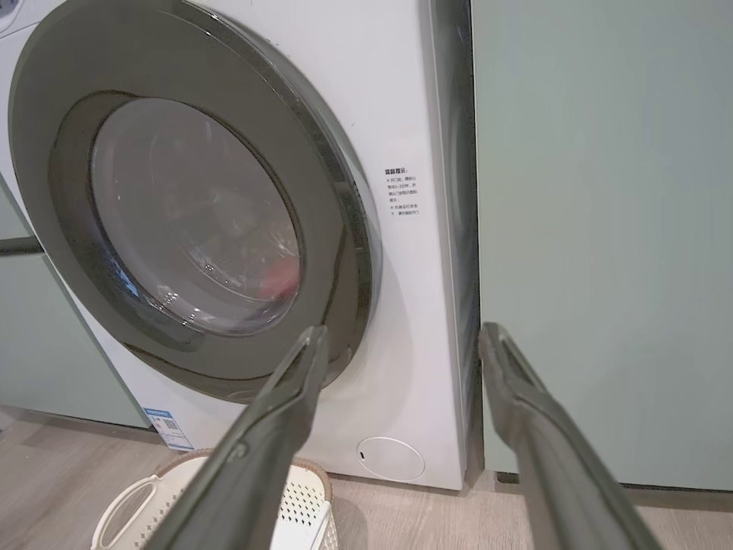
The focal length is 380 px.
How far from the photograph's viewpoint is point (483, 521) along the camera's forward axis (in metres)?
0.554

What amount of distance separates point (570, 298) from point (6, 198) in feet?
2.507

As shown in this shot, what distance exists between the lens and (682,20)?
0.823 ft

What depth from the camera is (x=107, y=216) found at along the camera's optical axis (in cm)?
52.3

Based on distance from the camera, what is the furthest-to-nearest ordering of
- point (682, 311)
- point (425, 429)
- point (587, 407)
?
point (425, 429) → point (587, 407) → point (682, 311)

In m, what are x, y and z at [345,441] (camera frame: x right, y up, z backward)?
(-0.033, -0.266, -0.594)

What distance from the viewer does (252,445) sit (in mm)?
71

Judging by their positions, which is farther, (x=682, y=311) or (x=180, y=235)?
(x=180, y=235)

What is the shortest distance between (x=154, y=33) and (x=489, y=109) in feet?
1.049

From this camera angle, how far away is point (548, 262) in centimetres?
36.5

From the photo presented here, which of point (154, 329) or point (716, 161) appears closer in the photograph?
point (716, 161)

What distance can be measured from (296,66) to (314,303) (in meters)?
0.248

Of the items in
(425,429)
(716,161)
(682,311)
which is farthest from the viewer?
(425,429)

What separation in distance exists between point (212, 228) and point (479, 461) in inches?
22.01

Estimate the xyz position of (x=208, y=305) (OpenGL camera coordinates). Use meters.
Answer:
(-0.235, -0.046, -0.578)

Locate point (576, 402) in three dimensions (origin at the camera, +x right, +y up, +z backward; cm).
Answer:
(26.0, -16.0, -43.9)

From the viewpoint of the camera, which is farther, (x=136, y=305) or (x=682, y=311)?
(x=136, y=305)

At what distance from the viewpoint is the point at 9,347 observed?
782 mm

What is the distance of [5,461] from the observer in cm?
91.4

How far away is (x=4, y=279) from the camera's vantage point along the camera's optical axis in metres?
0.664

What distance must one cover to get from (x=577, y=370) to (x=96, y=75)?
0.621 meters

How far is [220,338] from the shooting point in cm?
54.6

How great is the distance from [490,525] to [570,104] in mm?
585
